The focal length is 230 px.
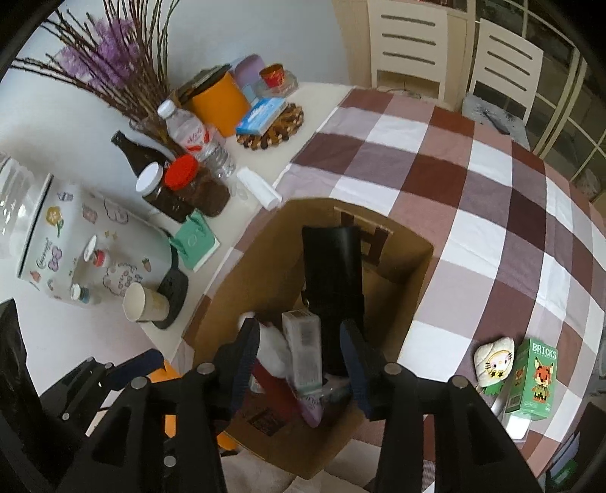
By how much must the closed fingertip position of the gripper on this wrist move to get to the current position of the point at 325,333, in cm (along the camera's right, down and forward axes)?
(2.4, 3.3, 9.0)

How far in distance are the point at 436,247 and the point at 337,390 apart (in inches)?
8.55

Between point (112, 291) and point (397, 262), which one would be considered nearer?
point (397, 262)

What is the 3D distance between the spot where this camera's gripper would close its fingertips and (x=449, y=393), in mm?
87

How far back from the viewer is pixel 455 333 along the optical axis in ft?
0.770

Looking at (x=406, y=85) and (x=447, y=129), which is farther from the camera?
(x=406, y=85)

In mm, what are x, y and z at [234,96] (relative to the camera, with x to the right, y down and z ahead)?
(-130, -330, 369)

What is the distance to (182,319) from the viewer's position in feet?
1.153

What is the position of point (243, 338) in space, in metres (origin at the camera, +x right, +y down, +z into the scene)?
(-0.025, 0.034, 0.098)

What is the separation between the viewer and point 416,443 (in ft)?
0.143

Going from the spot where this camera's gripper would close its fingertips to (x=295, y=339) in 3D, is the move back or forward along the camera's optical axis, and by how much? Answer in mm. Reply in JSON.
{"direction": "forward", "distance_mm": 83}

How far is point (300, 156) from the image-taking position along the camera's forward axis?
379 millimetres

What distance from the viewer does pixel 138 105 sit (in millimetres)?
238

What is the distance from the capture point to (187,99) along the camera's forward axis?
32.5cm

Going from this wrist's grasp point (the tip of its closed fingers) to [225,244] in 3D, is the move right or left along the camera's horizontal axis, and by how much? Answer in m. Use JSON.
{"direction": "left", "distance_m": 0.120}

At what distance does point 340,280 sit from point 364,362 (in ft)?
0.388

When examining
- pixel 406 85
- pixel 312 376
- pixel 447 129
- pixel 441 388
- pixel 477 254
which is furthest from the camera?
pixel 406 85

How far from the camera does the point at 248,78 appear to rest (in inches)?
15.71

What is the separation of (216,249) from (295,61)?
1.914 ft

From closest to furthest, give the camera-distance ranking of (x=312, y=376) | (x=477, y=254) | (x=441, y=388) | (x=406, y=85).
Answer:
(x=441, y=388)
(x=312, y=376)
(x=477, y=254)
(x=406, y=85)

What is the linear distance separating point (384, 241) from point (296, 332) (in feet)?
0.384

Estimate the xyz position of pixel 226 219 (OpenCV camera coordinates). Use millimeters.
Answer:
(-125, -73, 384)

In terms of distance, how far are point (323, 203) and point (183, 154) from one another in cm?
32.1

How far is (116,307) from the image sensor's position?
382mm

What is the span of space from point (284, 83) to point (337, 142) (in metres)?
0.208

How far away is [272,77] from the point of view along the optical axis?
0.384 meters

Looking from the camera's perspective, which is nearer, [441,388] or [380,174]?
[441,388]
